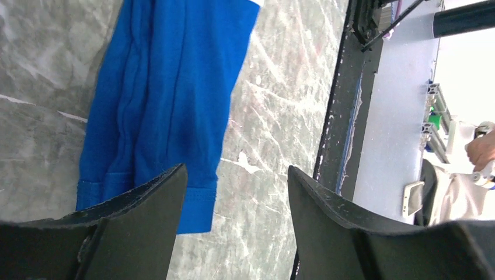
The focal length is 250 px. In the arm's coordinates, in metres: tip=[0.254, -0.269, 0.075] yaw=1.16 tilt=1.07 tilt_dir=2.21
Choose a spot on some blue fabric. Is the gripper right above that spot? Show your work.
Blue fabric: pixel (174, 59)
Spot straight below the gripper: (201, 164)
Gap right in the picture ≈ -0.020 m
Gap up in the picture ≈ 0.070 m
Picture right, in the arm's axes = (cos(yaw), sin(yaw)) = (cos(1.16), sin(1.16)) = (0.399, 0.917)
Picture up, in the arm's axes = (-sin(yaw), cos(yaw)) = (-0.917, 0.399)
Move = gap right × picture right + gap up × picture up = -0.020 × (0.399, 0.917) + 0.070 × (-0.917, 0.399) = (-0.072, 0.010) m
Target = tip + move = (0.254, -0.269) + (-0.072, 0.010) = (0.182, -0.259) m
Length of the move = √((-0.072)² + 0.010²) = 0.073 m
Lined up (within 0.02 m)? 0.073 ≥ 0.02, so no
